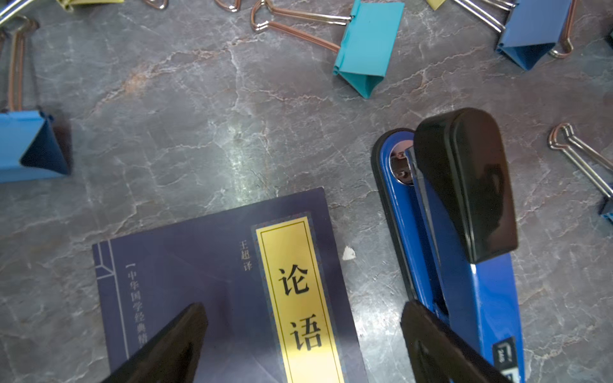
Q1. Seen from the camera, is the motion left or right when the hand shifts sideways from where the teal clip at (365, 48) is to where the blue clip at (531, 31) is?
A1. right

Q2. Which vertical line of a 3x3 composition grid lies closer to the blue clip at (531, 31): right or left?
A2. right

